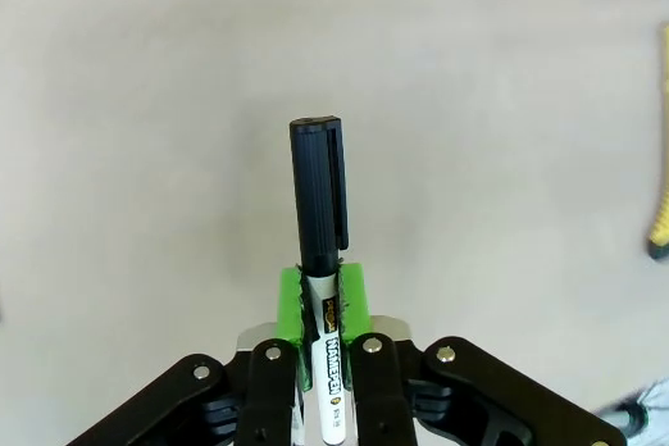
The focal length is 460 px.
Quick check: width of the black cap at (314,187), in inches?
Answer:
0.6 in.
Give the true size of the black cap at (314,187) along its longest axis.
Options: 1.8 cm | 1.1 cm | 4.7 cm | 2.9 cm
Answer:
4.7 cm
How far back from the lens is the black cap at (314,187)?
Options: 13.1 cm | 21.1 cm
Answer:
13.1 cm
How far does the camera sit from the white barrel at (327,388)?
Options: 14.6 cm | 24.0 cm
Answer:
14.6 cm
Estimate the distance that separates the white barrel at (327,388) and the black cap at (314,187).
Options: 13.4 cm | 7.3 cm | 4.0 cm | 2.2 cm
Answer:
7.3 cm
